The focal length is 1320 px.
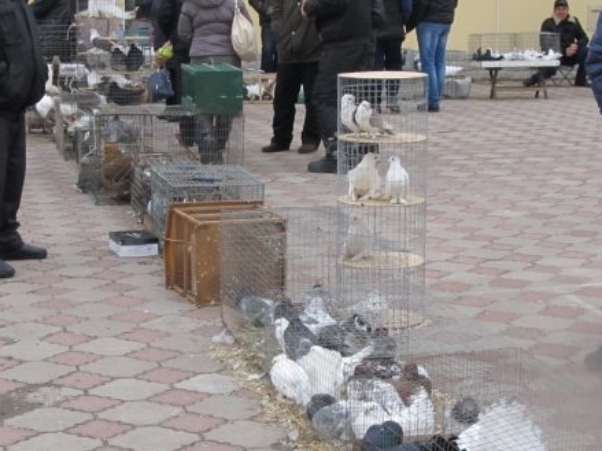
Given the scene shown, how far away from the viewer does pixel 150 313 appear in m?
6.26

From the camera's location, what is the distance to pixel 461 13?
62.1 ft

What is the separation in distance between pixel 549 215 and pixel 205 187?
2638 mm

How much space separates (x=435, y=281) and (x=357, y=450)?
9.01 feet

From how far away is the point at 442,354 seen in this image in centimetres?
491

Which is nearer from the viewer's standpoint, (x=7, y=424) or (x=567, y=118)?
(x=7, y=424)

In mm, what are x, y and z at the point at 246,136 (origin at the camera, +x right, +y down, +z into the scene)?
(-530, -862, 12808)

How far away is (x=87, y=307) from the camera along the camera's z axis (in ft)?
20.9

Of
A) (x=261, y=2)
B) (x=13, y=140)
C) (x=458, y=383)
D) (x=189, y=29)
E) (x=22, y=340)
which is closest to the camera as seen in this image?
(x=458, y=383)

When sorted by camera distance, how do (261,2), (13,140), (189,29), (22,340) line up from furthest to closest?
(261,2) → (189,29) → (13,140) → (22,340)

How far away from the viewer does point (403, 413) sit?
434 centimetres

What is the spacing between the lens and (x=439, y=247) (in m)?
7.68

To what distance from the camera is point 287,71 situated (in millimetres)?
11066

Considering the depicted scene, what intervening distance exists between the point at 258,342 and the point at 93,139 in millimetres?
4280

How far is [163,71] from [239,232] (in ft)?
16.7

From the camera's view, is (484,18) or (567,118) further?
(484,18)

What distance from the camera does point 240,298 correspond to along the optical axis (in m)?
6.09

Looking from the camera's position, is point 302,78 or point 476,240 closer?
point 476,240

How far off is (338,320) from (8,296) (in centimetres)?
197

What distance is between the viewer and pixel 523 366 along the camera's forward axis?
4.62m

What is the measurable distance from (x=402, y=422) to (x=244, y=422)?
2.39ft

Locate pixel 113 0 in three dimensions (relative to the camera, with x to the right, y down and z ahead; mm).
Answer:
(-1682, -2013, 11879)

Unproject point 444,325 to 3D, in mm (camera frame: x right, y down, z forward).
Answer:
(612, 425, 5618)
